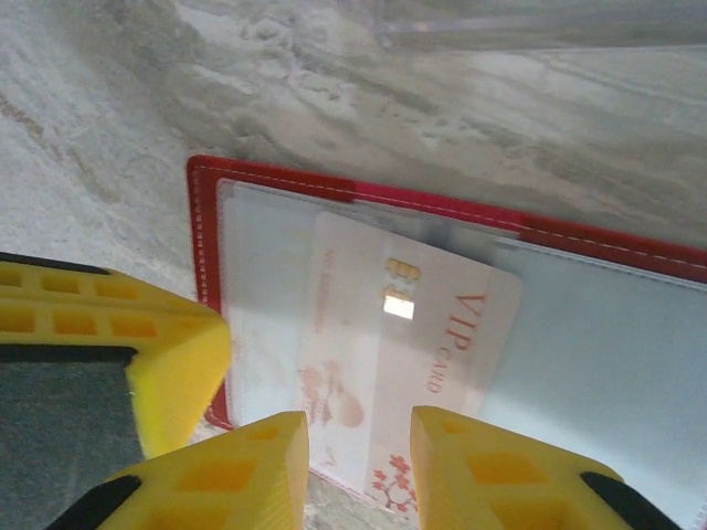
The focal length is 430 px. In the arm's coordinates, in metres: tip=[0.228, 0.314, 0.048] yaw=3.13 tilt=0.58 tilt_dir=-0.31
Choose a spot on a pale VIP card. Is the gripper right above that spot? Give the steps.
Pale VIP card: at (409, 319)
Spot straight below the gripper: (416, 369)
Gap right in the image ~ -0.002 m
Gap up in the image ~ 0.014 m
Image right, in the arm's axes = (cos(yaw), sin(yaw)) = (cos(3.13), sin(3.13)) = (-1.000, 0.012)
Image up, in the arm's axes = (-sin(yaw), cos(yaw)) = (-0.012, -1.000)
Move = gap right * image right + gap up * image up = -0.002 * (-1.000, 0.012) + 0.014 * (-0.012, -1.000) = (0.002, -0.014) m
Target = tip + move = (0.228, 0.314) + (0.002, -0.014) = (0.230, 0.300) m
Distance to move = sqrt(0.002**2 + (-0.014)**2) = 0.014 m
Lined up (within 0.02 m)? 0.014 < 0.02, so yes
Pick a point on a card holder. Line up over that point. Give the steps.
Card holder: at (600, 378)
Spot straight below the gripper: (416, 369)
Gap right in the image ~ 0.043 m
Gap up in the image ~ 0.010 m (measured parallel to the ground, though from here the point appears below the landing spot)
Image right, in the arm's axes = (cos(yaw), sin(yaw)) = (cos(3.13), sin(3.13)) = (-1.000, 0.012)
Image up, in the arm's axes = (-sin(yaw), cos(yaw)) = (-0.012, -1.000)
Move = gap right * image right + gap up * image up = 0.043 * (-1.000, 0.012) + 0.010 * (-0.012, -1.000) = (-0.043, -0.009) m
Target = tip + move = (0.228, 0.314) + (-0.043, -0.009) = (0.185, 0.305) m
Distance to move = sqrt((-0.043)**2 + (-0.009)**2) = 0.044 m
Lined up before the move (within 0.02 m)? 0.044 >= 0.02, so no
